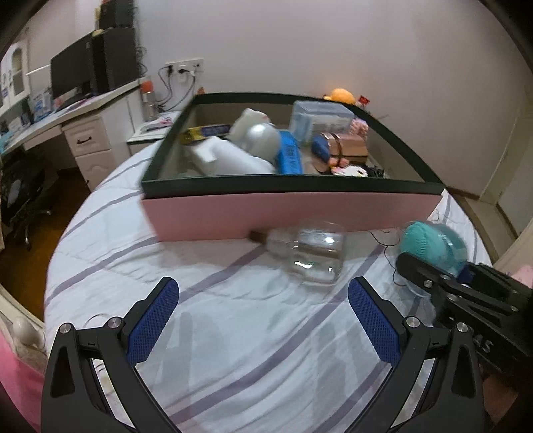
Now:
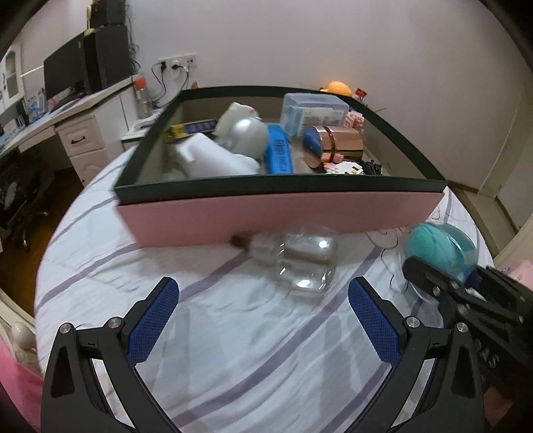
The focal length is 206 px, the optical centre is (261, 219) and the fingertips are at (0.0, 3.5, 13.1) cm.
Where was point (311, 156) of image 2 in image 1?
[319, 161]
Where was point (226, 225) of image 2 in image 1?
[243, 221]
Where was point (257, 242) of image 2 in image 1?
[274, 236]
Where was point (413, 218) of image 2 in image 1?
[413, 219]
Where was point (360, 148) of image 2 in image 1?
[364, 154]
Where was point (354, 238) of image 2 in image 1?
[359, 235]
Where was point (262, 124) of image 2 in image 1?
[275, 129]
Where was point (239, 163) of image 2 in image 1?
[257, 163]
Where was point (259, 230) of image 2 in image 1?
[273, 226]
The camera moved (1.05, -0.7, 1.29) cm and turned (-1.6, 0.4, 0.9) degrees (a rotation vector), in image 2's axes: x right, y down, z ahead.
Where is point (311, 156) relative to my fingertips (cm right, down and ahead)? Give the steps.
Match in image 1: (319, 161)
Lens distortion: small
Without the rotation = (319, 161) rotated by (1.6, -0.4, -0.9) degrees = (317, 154)
Shift in x = 317 - 311 = 6 px, too small to triangulate
Estimated depth ≈ 20.3 cm
Right of the camera ≈ 5.2 cm
Down from the camera ≈ -6.6 cm
From the fingertips = (right, down, depth) - fingertips = (5.2, -6.6, 20.3) - (0.0, 3.5, 13.1) = (5.2, -10.1, 7.2) cm
Between the fingers? no
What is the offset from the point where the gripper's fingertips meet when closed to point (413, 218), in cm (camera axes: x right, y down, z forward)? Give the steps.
Match in image 1: (413, 219)
Lens distortion: too large to triangulate
Estimated depth ≈ 16.0 cm
Right of the camera ≈ 14.8 cm
Down from the camera ≈ -0.1 cm
From the fingertips = (right, down, depth) - fingertips = (14.8, -0.1, 16.0) - (0.0, 3.5, 13.1) = (14.8, -3.6, 2.9) cm
Between the fingers? no
